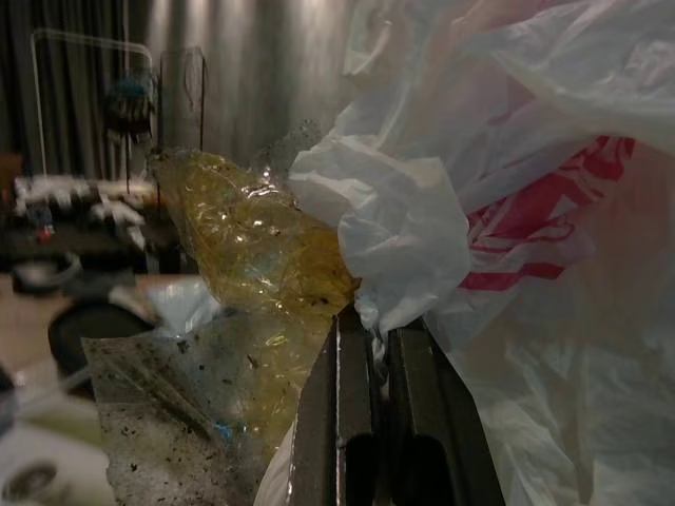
1. Tell me the distance from the camera to the spot at pixel 375,368. (Unit: metres)
Approximately 0.082m.
2. Let me know the depth of the spot at pixel 230,270. (Unit: metres)
It's about 0.120m away.
3. Give me the depth of the spot at pixel 519,436. (Unit: metres)
I'd estimate 0.109m.
4. Which is the far one, the spot at pixel 62,358 or the spot at pixel 303,250?
The spot at pixel 62,358 is deeper.
5. What's the depth of the spot at pixel 200,167 in this frame? (Unit: metres)
0.128m or so.
6. How far back from the lens is the spot at pixel 524,401? (Unit: metres)
I'd say 0.113m.
